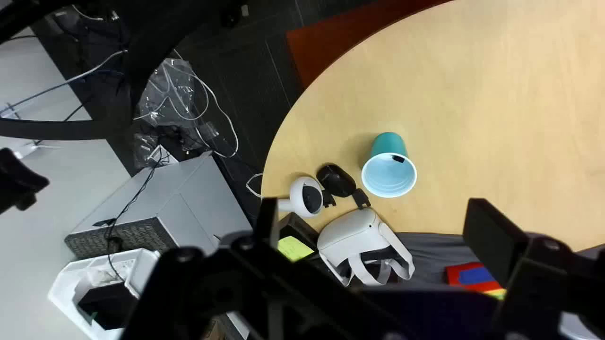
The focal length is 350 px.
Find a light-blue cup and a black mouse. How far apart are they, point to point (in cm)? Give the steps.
Light-blue cup: at (389, 175), depth: about 67.0 cm
Black mouse: at (337, 181), depth: about 73.5 cm
Gap across the image: about 9.6 cm
Depth gap = 73.5 - 67.0 = 6.5 cm
Straight-line distance = sqrt(gap across the image^2 + depth gap^2) = sqrt(9.6^2 + 6.5^2) = 11.6 cm
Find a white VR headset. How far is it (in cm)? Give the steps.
Pixel: (356, 234)
Opposite edges: (336, 219), (386, 281)
Apparent size = sqrt((386 - 336)^2 + (281 - 219)^2) = 80 px
True size: about 18.5 cm
Distance = focal length * true size / apparent size = 350 * 18.5 / 80 = 80.9 cm
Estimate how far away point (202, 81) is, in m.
1.461
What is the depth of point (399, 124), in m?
0.676
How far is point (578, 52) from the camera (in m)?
0.550
